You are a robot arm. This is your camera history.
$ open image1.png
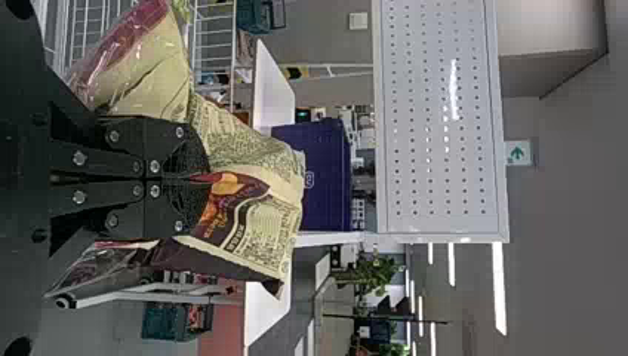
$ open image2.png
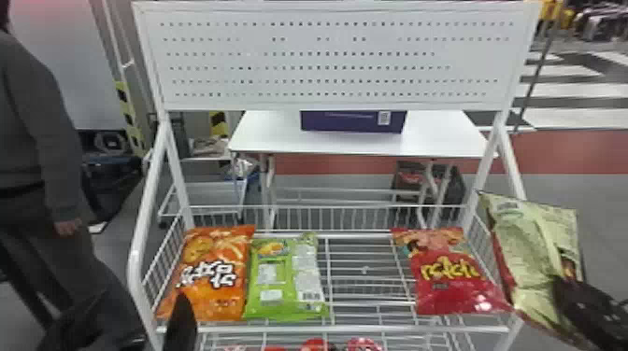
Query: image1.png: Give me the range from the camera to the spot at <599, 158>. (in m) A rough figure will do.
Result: 2.1 metres
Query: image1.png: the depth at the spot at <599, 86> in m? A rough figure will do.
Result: 2.1 metres
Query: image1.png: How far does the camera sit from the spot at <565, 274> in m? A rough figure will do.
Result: 2.4 metres
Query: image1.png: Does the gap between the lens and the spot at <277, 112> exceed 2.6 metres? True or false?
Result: false
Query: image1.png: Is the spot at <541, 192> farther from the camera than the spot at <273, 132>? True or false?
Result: true
